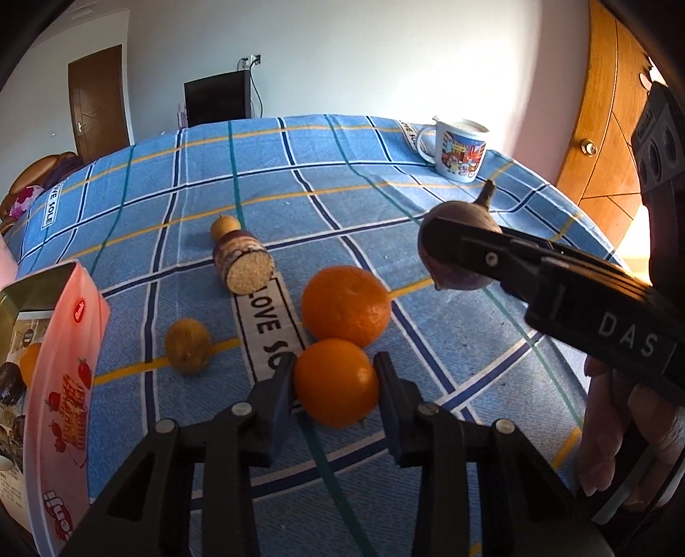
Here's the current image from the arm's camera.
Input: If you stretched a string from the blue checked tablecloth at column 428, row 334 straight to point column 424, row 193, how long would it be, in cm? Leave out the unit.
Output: 21.2
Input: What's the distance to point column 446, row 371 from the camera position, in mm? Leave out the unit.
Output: 134
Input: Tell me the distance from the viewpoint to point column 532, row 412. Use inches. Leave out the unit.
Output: 4.4
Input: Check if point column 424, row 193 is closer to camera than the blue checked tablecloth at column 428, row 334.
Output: no
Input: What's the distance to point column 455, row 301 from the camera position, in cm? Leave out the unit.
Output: 16.9
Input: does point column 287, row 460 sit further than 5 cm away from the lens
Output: yes
